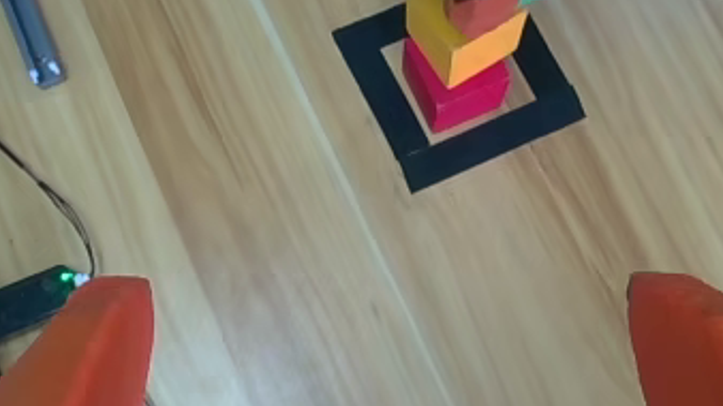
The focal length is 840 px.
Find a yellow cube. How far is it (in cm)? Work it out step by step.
Location: (456, 56)
Opposite edges: (407, 19), (507, 56)
Apparent size = sqrt((507 - 407)^2 + (56 - 19)^2) = 107 px
Physical size ≈ 5.0 cm
Depth = focal length * physical size / apparent size = 840 * 5.0 / 107 = 39.3 cm
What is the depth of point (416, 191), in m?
0.441
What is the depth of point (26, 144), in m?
0.452
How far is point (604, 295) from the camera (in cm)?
42.7
